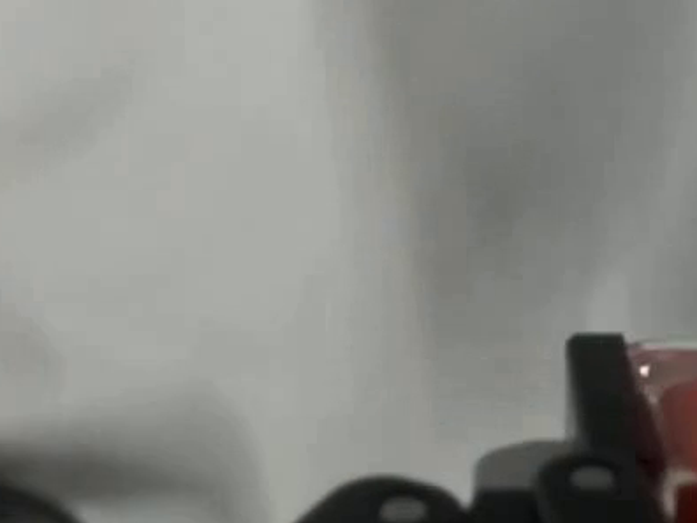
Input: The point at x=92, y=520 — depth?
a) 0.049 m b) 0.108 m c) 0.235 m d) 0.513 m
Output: c) 0.235 m
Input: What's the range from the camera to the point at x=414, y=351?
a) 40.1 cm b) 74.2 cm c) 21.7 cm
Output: c) 21.7 cm
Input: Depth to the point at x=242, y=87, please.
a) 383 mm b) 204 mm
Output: b) 204 mm
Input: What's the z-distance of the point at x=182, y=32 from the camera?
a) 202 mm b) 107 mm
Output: a) 202 mm
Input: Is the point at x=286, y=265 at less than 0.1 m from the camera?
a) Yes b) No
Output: b) No
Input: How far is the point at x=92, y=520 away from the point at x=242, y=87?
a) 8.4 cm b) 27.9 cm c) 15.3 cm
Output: a) 8.4 cm
